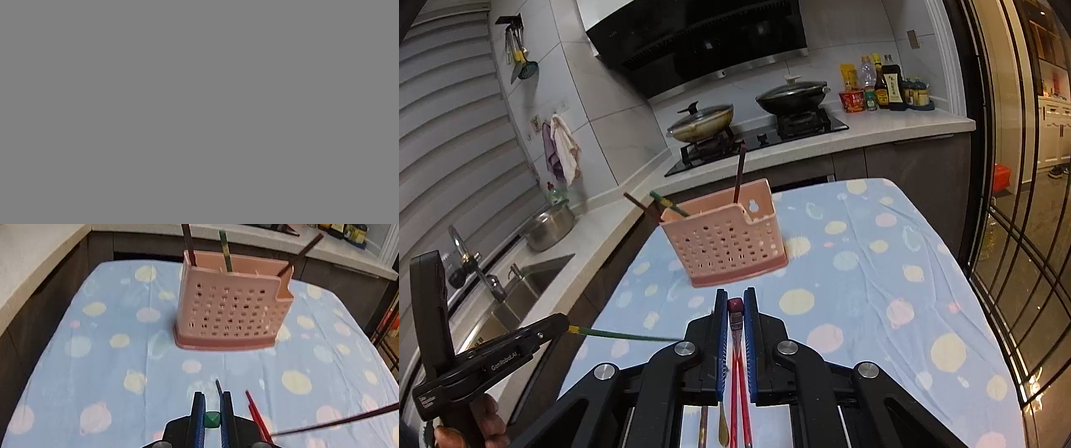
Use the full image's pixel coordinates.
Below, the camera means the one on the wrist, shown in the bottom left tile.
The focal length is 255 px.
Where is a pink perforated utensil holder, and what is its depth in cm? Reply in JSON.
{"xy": [232, 308], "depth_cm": 37.8}
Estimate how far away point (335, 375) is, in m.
0.430
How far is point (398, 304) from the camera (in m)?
0.989
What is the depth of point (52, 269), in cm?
49.6
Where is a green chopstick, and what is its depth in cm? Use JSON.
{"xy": [212, 420], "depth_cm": 12.2}
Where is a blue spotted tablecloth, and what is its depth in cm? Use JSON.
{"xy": [113, 387], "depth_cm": 32.5}
